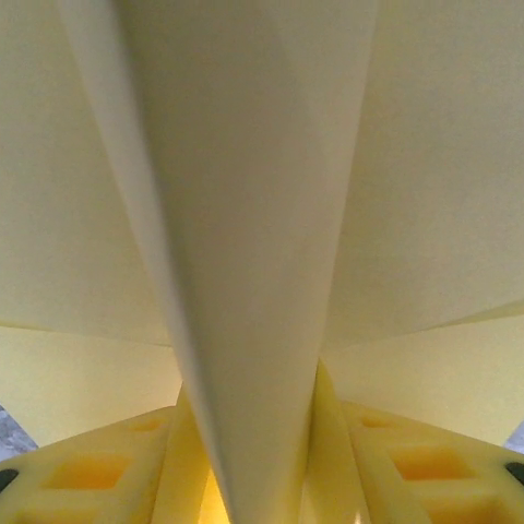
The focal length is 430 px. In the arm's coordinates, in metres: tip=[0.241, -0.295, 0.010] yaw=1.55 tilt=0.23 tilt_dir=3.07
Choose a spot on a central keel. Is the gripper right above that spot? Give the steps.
Central keel: at (246, 272)
Where the gripper would land: (257, 423)
Gap right in the picture ≈ -0.002 m
Gap up in the picture ≈ 0.035 m
Picture right, in the arm's axes = (cos(yaw), sin(yaw)) = (cos(1.55), sin(1.55)) = (0.021, 1.000)
Picture up, in the arm's axes = (-sin(yaw), cos(yaw)) = (-1.000, 0.021)
Move = gap right * picture right + gap up * picture up = -0.002 * (0.021, 1.000) + 0.035 * (-1.000, 0.021) = (-0.035, -0.001) m
Target = tip + move = (0.241, -0.295) + (-0.035, -0.001) = (0.206, -0.296) m
Length of the move = sqrt((-0.035)^2 + (-0.001)^2) = 0.035 m
Lined up (within 0.02 m)? 0.035 >= 0.02, so no
